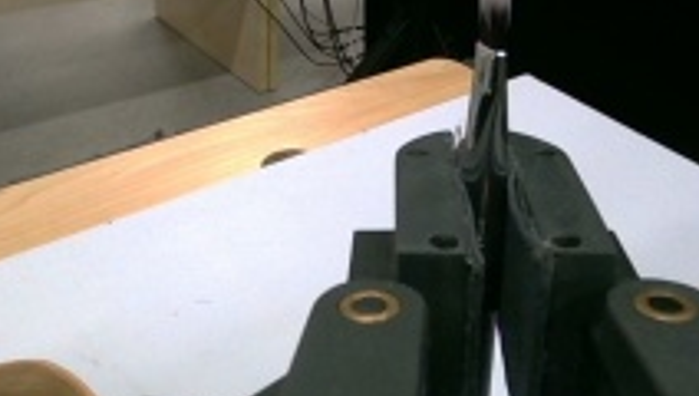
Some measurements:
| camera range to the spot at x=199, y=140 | 56 centimeters. |
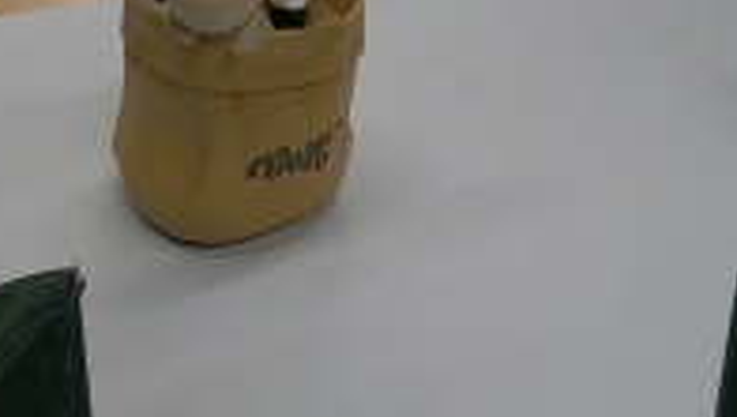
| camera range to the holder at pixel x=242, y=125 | 26 centimeters. |
